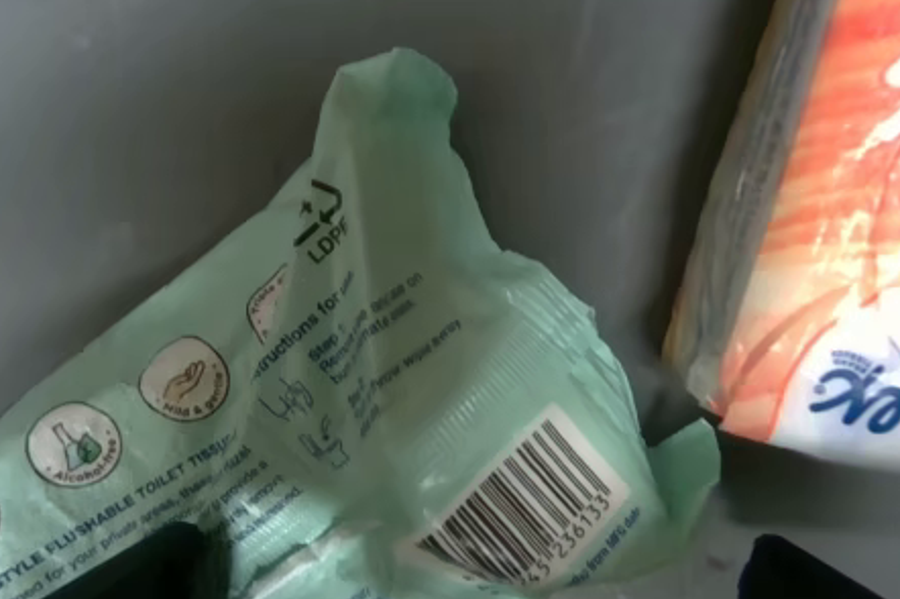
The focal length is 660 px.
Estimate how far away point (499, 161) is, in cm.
10.2
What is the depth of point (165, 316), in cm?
10.0
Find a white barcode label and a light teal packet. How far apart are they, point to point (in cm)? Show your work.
White barcode label: at (544, 500), depth ≈ 8.5 cm
Light teal packet: at (355, 402), depth ≈ 8.6 cm
Difference in the image plane ≈ 2.8 cm
Depth difference = 8.6 − 8.5 = 0.1 cm
Distance = √(difference in the image plane² + depth difference²) = √(2.8² + 0.1²) = 2.8 cm
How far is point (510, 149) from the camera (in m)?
0.102
